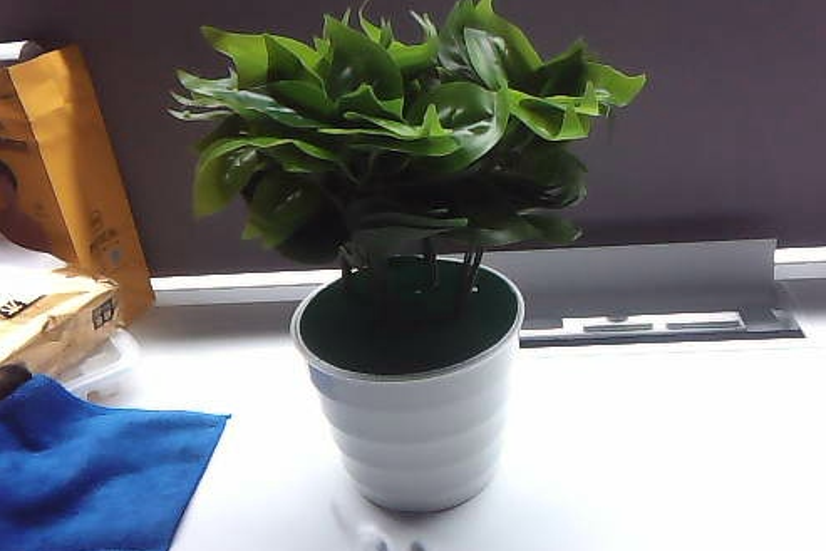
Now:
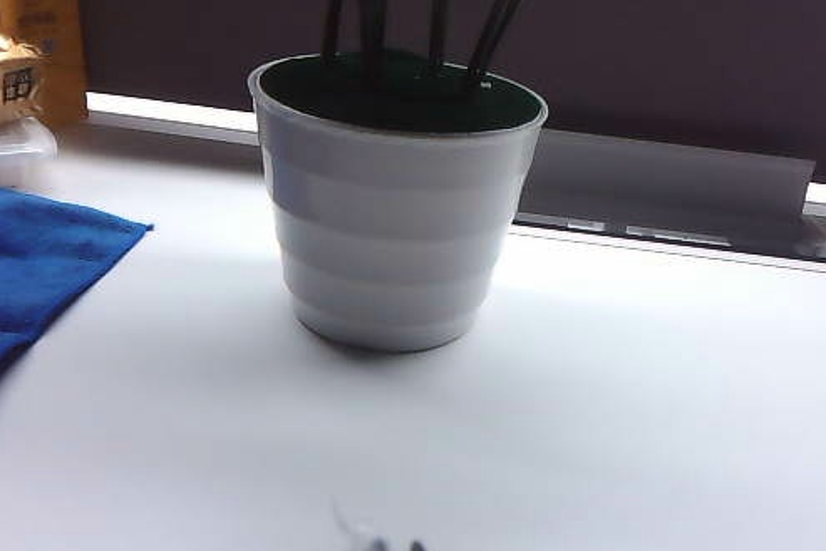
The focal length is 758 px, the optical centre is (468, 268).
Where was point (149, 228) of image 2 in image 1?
[229, 417]
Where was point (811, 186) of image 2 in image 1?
[780, 254]
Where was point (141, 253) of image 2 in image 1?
[226, 442]
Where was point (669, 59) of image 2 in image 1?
[632, 171]
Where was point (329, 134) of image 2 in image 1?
[358, 384]
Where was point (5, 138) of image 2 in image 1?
[101, 357]
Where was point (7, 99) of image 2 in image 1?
[97, 327]
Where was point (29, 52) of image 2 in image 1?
[107, 286]
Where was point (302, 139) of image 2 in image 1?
[340, 385]
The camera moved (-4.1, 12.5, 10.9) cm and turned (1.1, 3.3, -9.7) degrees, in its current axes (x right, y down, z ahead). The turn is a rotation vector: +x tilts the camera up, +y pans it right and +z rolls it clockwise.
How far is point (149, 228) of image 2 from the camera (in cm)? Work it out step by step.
Match in image 1: (229, 417)
Lens distortion: small
With the camera's turn undone = (229, 417) rotated by (-1.1, -3.3, 9.7) degrees = (156, 388)
Parallax in y = 388 - 228 = 160 px
Pixels from centre = 388 - 268 = 120 px
Depth = (focal length × move down - pixels from centre × move ahead) / parallax = (758 × 12.5 - 120 × 10.9) / 160 = (9475 - 1308) / 160 = 8167 / 160 = 51.0 cm
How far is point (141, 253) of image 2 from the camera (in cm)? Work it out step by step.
Match in image 1: (226, 442)
Lens distortion: small
With the camera's turn undone = (226, 442) rotated by (-1.1, -3.3, 9.7) degrees = (148, 413)
Parallax in y = 413 - 253 = 160 px
Pixels from centre = 413 - 268 = 145 px
Depth = (focal length × move down - pixels from centre × move ahead) / parallax = (758 × 12.5 - 145 × 10.9) / 160 = (9475 - 1580.5) / 160 = 7894.5 / 160 = 49.3 cm
